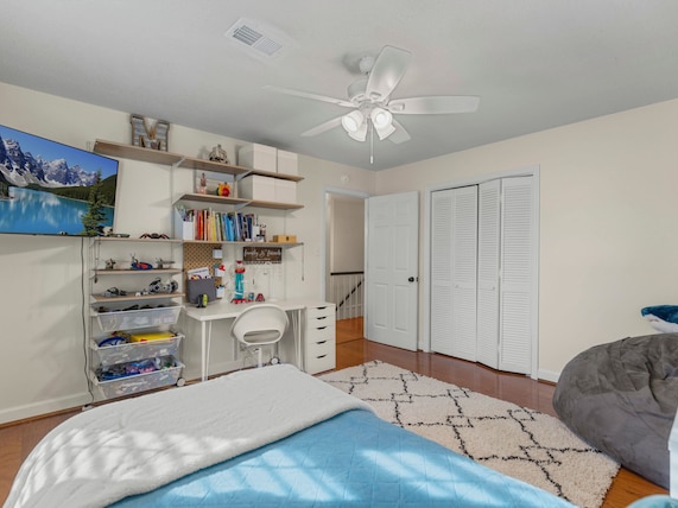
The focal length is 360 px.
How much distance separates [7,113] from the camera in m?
2.66

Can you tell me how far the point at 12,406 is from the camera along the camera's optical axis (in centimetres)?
270

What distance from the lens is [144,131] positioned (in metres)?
3.12

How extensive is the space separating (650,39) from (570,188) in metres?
1.51

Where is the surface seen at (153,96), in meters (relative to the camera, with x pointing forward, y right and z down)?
(2.80, -1.40, -1.19)

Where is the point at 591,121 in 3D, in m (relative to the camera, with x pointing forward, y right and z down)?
(3.14, 2.24, -1.17)

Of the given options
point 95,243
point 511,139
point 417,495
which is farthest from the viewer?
point 511,139

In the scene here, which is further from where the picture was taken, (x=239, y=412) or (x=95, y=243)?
(x=95, y=243)

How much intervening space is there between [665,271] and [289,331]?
337cm

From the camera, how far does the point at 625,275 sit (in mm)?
2975

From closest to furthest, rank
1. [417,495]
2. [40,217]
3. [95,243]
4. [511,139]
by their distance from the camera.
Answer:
1. [417,495]
2. [40,217]
3. [95,243]
4. [511,139]

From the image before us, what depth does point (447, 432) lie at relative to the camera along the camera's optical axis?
243 cm

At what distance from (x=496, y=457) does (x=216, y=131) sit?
11.5 ft

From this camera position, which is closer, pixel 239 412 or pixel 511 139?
pixel 239 412

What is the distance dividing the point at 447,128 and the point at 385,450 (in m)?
3.03

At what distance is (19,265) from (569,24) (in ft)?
12.6

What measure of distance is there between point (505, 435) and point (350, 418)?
1564mm

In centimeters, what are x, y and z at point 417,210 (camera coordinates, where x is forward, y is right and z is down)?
(452, 99, -54)

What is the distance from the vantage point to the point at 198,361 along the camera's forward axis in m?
3.56

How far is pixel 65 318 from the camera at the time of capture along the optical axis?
290 cm

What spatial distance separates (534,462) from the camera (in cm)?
208

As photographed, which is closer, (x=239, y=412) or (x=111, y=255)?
(x=239, y=412)

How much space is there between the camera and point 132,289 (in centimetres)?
317
